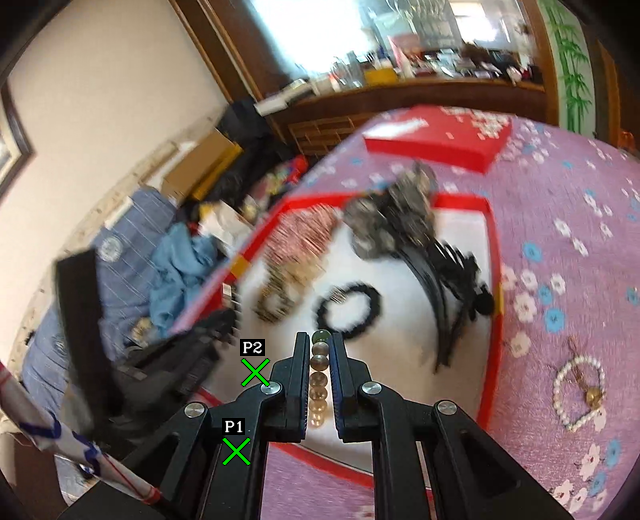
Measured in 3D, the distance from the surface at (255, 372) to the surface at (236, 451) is 6.3 inches.
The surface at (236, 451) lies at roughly 1.9 inches from the camera.
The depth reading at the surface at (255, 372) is 7.8 inches.
